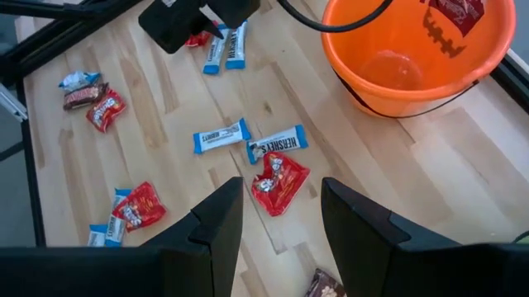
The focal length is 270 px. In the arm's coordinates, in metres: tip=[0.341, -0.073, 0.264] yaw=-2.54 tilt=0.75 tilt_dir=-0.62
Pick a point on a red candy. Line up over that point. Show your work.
Red candy: at (276, 185)
Where the gripper would land: (332, 225)
Gap right in the image ~ -0.069 m
Gap up in the image ~ 0.053 m
Image right, in the arm's axes = (cos(yaw), sin(yaw)) = (cos(-2.54), sin(-2.54)) = (-0.824, -0.566)
Image up, in the arm's axes = (-sin(yaw), cos(yaw)) = (0.566, -0.824)
Move = gap right * image right + gap up * image up = -0.069 * (-0.824, -0.566) + 0.053 * (0.566, -0.824) = (0.087, -0.005) m
New position = tip + move = (0.341, -0.073) + (0.087, -0.005) = (0.428, -0.078) m
Distance to move = sqrt(0.087**2 + (-0.005)**2) = 0.087 m
Lined up to begin with (within 0.02 m)? 0.087 >= 0.02, so no
